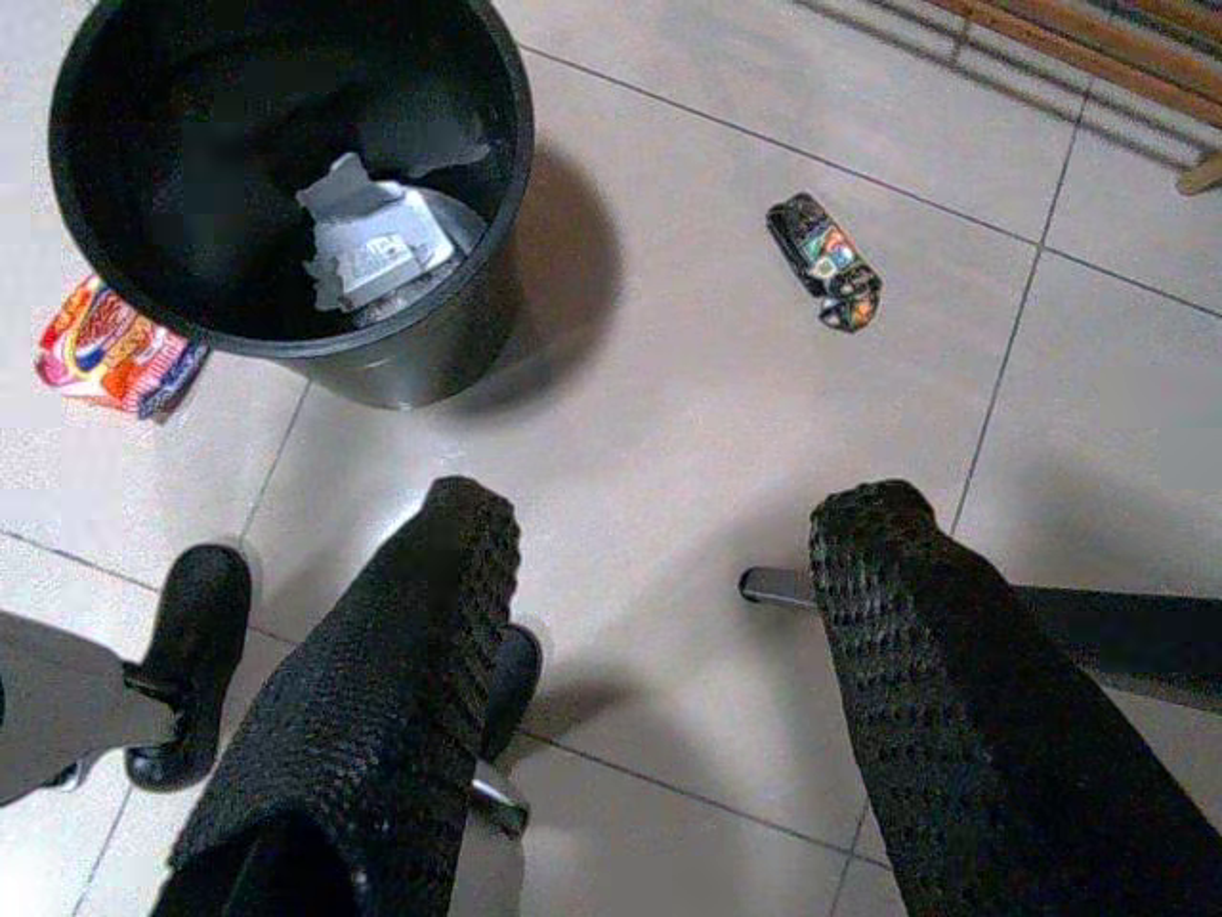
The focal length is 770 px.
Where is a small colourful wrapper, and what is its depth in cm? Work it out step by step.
Position in the image: (823, 264)
Edge pixels: (791, 197), (866, 326)
Size in the image = sqrt((866 - 791)^2 + (326 - 197)^2) = 149 px
Real size: about 12.8 cm
Depth = focal length * real size / size in the image = 770 * 12.8 / 149 = 66.1 cm
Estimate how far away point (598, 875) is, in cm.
59.0
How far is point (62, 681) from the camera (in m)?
0.42
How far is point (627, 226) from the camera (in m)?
0.66
